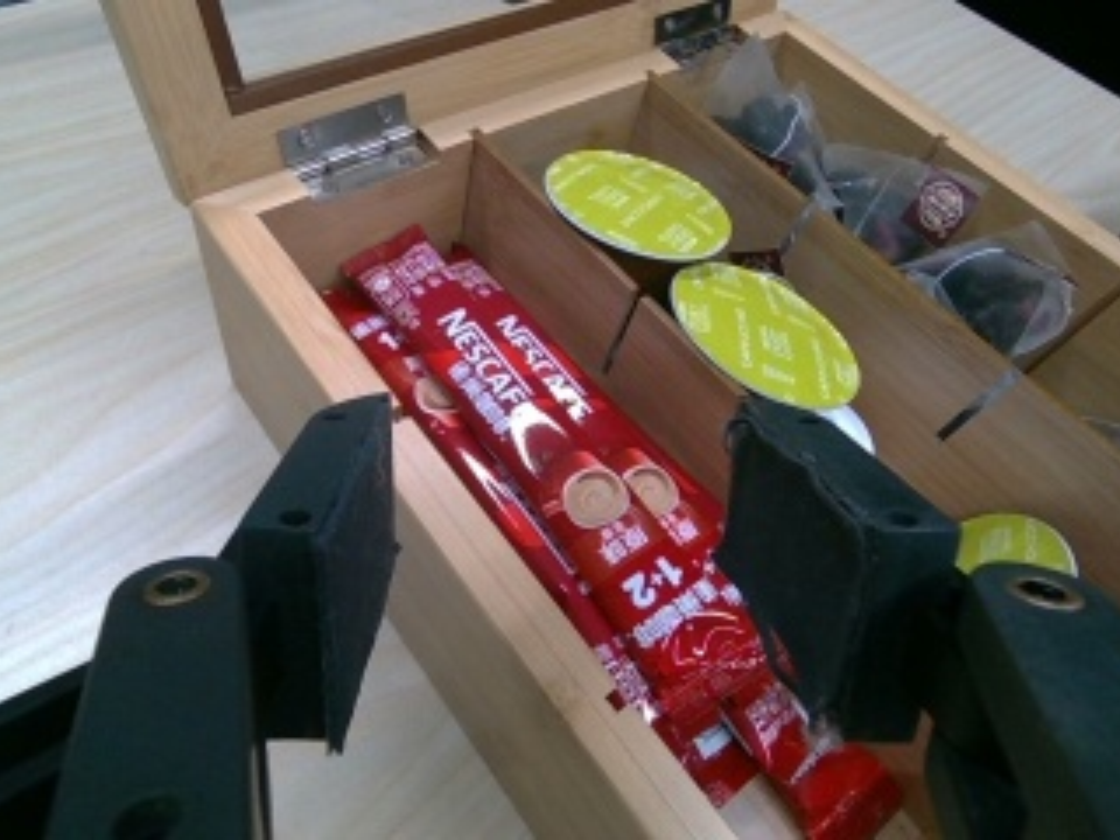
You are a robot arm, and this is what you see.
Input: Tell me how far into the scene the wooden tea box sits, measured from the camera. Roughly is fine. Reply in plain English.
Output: It's roughly 9 in from the lens.
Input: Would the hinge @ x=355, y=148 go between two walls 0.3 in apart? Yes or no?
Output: no
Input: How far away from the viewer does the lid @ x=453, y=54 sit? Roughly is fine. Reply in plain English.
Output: Roughly 8 in.
